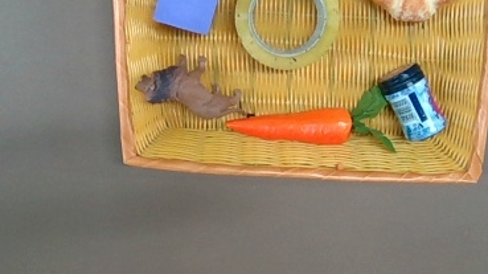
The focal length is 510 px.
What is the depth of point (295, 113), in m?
0.604
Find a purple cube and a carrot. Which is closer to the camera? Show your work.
Purple cube: at (188, 1), depth ≈ 52.5 cm
Carrot: at (323, 125), depth ≈ 57.9 cm
Comparison: 52.5 < 57.9
Closer: purple cube
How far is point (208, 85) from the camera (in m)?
0.603
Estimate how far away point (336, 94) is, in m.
0.605
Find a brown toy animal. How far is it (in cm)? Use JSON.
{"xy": [172, 82], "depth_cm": 55.1}
